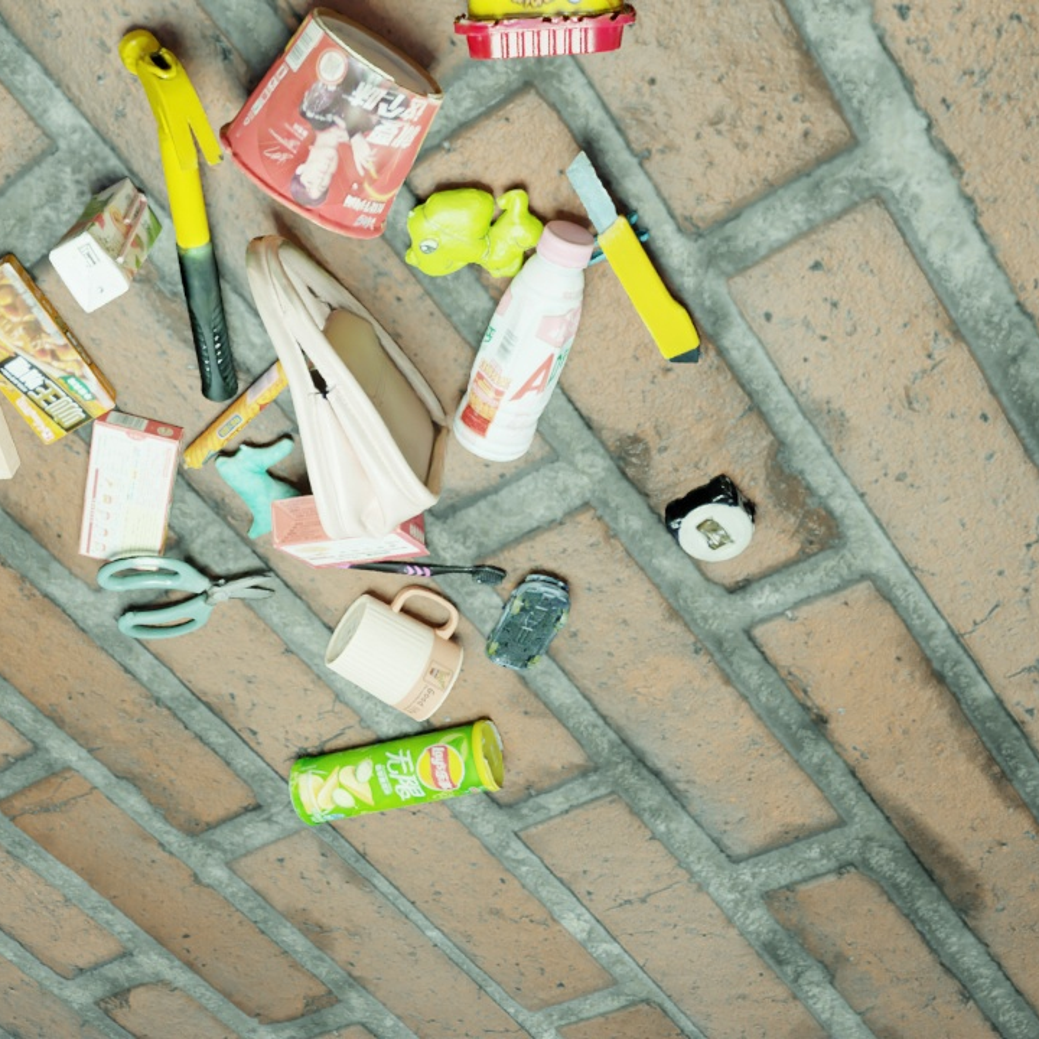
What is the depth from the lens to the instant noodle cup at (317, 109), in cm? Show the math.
Edge pixels: (390, 45), (283, 206)
Real size parallel to the image plane ≈ 13.5 cm
Size in pixels = √((390 − 283)² + (206 − 45)²) = 193 px
Focal length ≈ 1320 px
Depth = focal length × real size ÷ size in pixels = 1320 × 13.5 ÷ 193 = 92.3 cm
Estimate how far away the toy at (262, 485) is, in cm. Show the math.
Edge pixels: (219, 454), (261, 536)
Real size parallel to the image plane ≈ 8.2 cm
Size in pixels = √((261 − 219)² + (536 − 454)²) = 92 px
Depth = focal length × real size ÷ size in pixels = 1320 × 8.2 ÷ 92 = 117.7 cm
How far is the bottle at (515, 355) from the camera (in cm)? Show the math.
Edge pixels: (577, 223), (480, 457)
Real size parallel to the image plane ≈ 19.9 cm
Size in pixels = √((577 − 480)² + (457 − 223)²) = 253 px
Depth = focal length × real size ÷ size in pixels = 1320 × 19.9 ÷ 253 = 103.8 cm
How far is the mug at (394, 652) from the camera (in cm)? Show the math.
Edge pixels: (346, 611), (457, 678)
Real size parallel to the image plane ≈ 12.3 cm
Size in pixels = √((457 − 346)² + (678 − 611)²) = 130 px
Depth = focal length × real size ÷ size in pixels = 1320 × 12.3 ÷ 130 = 124.9 cm
